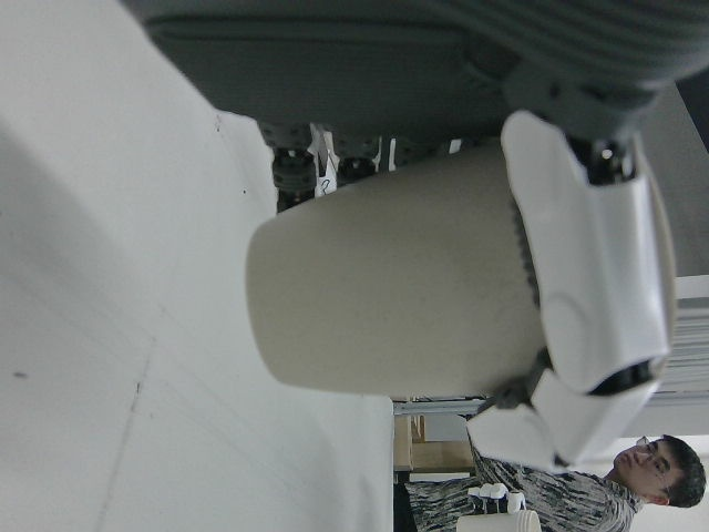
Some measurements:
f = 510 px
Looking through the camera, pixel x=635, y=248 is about 0.075 m away.
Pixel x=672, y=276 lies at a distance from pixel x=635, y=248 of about 0.025 m.
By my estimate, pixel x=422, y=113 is 0.096 m from the camera.
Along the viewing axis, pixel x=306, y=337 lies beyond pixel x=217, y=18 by 0.046 m.
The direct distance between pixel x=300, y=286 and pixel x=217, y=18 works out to 0.063 m.
